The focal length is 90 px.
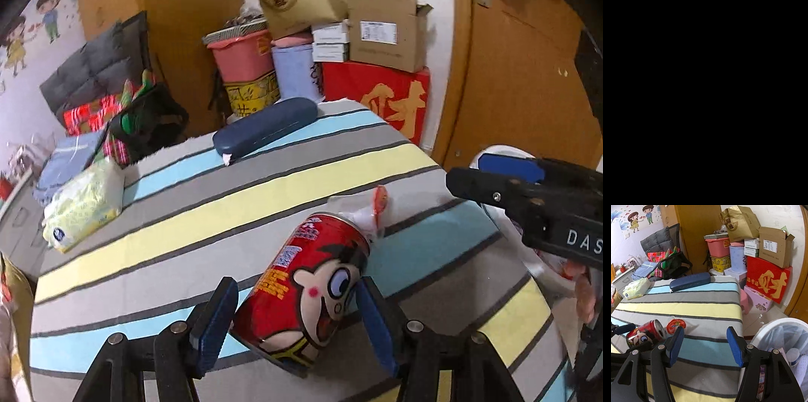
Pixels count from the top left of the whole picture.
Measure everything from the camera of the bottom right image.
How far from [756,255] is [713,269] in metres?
0.55

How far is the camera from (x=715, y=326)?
0.19m

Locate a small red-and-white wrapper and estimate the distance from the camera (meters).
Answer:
[675, 324], 0.162 meters

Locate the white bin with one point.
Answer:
(789, 324)

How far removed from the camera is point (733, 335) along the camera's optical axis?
0.316 feet

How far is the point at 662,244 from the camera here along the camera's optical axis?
24.15 inches

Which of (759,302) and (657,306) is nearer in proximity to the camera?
(657,306)

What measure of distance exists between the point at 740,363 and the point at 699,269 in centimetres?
106.4

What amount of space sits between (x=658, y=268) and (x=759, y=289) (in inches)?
33.09

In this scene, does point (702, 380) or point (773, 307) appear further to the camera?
point (773, 307)

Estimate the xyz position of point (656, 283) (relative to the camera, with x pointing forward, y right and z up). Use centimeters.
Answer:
(38.7, -25.1, 9.8)

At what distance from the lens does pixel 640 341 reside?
132 mm

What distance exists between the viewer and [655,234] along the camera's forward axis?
0.55m

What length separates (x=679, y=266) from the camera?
31.52 inches

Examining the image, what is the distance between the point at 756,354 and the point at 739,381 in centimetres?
8.6

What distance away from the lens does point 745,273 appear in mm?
808

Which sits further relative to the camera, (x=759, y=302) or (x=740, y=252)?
(x=759, y=302)

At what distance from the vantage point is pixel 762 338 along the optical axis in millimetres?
149

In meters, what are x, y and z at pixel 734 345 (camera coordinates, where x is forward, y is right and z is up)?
(0.087, 0.026, -0.043)
